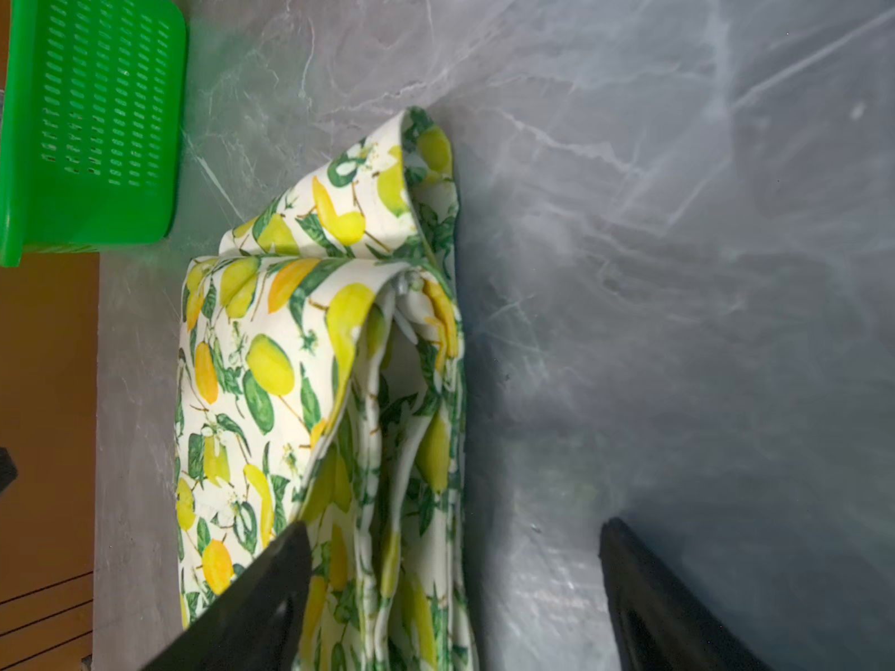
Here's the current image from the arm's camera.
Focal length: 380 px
the lemon-print skirt approach depth from the jaw tips (cm): 2
sideways offset of the lemon-print skirt from fingertips (cm; use signs: + is right): -3
